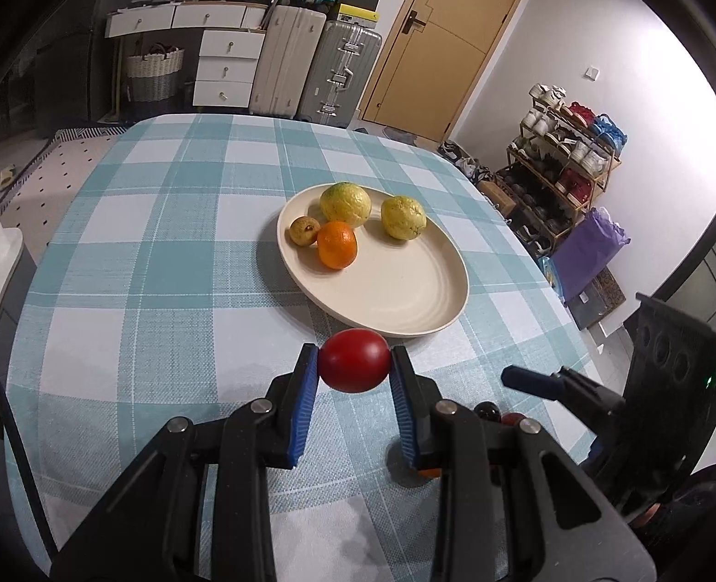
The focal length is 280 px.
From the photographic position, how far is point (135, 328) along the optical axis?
0.582 ft

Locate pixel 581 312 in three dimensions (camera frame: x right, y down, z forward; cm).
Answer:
(151.4, 16.4, 146.4)

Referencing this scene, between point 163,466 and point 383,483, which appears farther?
point 383,483

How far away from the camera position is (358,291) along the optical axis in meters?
0.283

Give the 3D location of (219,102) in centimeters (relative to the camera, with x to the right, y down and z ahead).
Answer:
(-90.6, -122.1, 137.6)

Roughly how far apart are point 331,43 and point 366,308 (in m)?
1.838

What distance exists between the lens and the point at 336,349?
4.98 inches

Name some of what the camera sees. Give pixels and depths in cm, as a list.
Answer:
- tablecloth (146, 286): 20.2 cm
- plate (399, 286): 30.9 cm
- red fruit (354, 366): 12.2 cm

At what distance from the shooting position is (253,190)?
1.090ft

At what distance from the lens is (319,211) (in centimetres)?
33.3

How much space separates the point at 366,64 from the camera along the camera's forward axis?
1424mm

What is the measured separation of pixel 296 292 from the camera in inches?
10.25

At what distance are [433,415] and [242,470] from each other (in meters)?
0.057

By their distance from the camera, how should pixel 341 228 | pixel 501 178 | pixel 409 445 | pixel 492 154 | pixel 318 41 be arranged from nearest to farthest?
pixel 409 445
pixel 341 228
pixel 318 41
pixel 501 178
pixel 492 154

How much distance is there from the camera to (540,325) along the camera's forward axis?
37.3 centimetres

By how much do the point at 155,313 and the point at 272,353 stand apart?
108mm

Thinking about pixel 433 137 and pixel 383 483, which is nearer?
pixel 383 483

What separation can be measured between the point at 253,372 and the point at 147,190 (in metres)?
0.272
